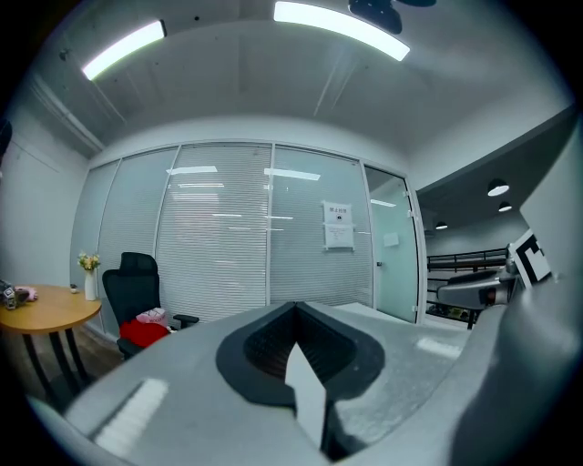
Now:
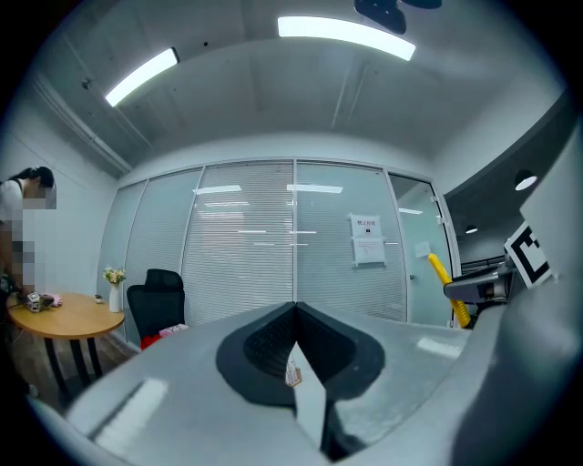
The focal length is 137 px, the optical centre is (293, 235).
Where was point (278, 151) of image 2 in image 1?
[257, 134]
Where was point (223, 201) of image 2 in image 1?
[198, 182]
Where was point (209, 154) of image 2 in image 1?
[186, 132]
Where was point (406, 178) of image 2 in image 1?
[381, 172]
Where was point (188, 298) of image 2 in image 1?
[162, 282]
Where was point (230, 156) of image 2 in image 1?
[207, 135]
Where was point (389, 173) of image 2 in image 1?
[365, 165]
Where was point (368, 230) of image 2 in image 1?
[339, 217]
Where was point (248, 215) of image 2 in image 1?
[223, 197]
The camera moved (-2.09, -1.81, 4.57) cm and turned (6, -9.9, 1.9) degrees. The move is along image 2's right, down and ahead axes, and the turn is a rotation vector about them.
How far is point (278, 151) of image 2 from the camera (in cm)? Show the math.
Same point in image 1: (257, 134)
Lens distortion: too large to triangulate
Depth ≈ 142.9 cm
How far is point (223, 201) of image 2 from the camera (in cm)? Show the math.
Same point in image 1: (198, 182)
Lens distortion: too large to triangulate
Depth ≈ 125.5 cm
